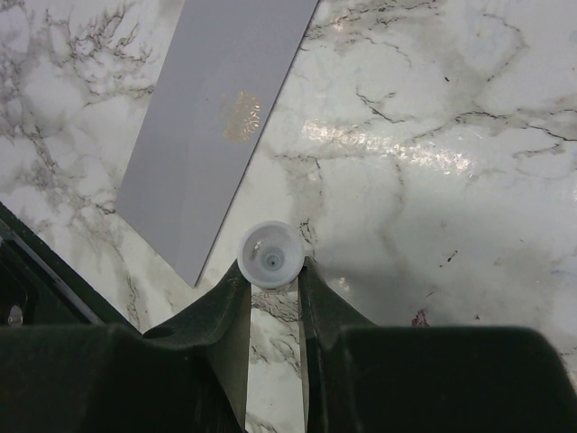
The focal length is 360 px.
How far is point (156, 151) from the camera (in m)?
0.26
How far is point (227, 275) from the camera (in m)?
0.12
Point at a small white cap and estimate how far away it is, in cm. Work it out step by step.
Pixel: (271, 250)
Endpoints: (271, 221), (271, 288)
Apparent span = 288 − 221 = 67 px
True span ≈ 2.1 cm
Depth = focal length × true span / apparent span = 360 × 2.1 / 67 = 11.3 cm
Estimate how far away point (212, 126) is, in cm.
22.4
